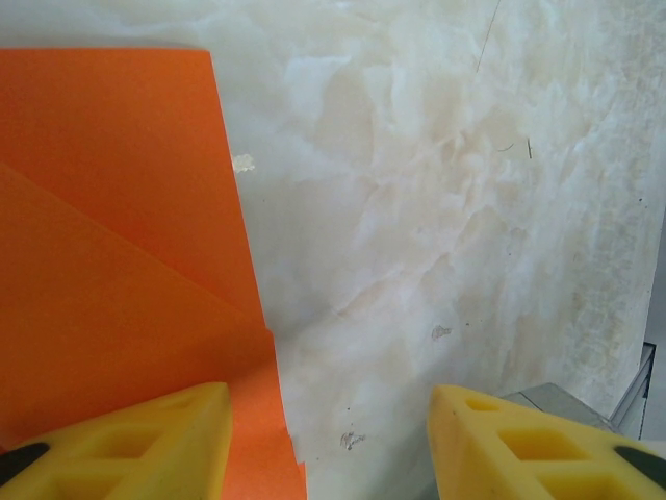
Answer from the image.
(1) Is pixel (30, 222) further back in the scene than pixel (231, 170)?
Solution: No.
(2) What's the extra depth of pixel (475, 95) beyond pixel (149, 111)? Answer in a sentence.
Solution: Depth difference is 7.4 cm.
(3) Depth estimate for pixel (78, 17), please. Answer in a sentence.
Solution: Pixel (78, 17) sits about 6.4 cm away.
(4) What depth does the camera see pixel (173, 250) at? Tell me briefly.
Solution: About 7.9 cm from the camera.
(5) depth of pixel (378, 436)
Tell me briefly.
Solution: Roughly 14.0 cm from the viewpoint.
